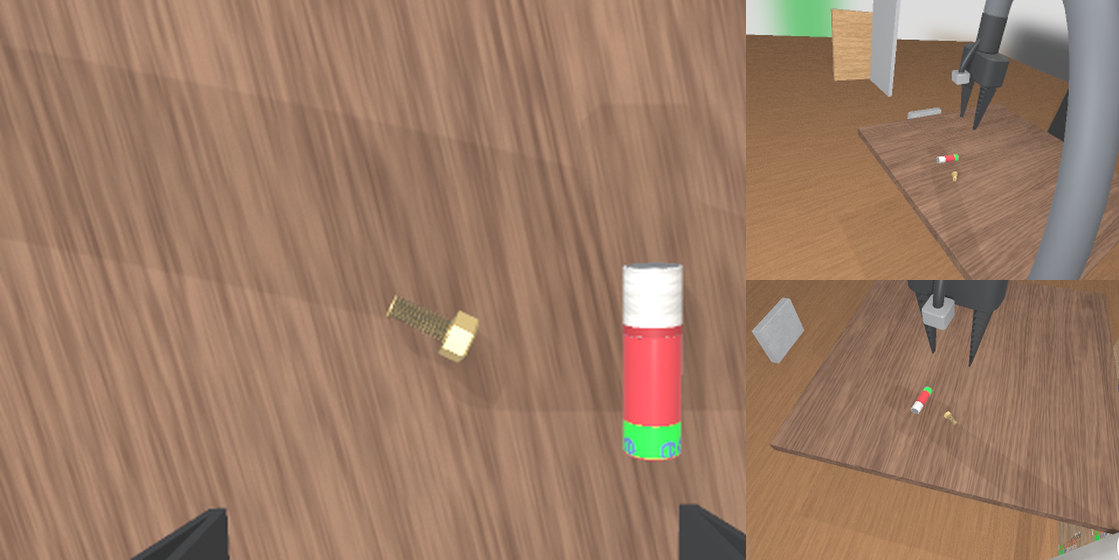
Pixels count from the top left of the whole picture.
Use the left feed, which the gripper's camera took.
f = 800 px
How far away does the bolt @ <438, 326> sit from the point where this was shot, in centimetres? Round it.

Depth: 29 centimetres.

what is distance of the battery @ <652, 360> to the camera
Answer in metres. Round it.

Roughly 0.27 metres from the viewpoint.

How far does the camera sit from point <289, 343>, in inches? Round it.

12 inches, roughly.

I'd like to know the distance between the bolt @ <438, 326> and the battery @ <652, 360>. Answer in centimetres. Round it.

~8 centimetres

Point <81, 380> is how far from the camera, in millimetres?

I'd estimate 321 millimetres.

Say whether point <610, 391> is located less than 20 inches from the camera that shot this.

yes

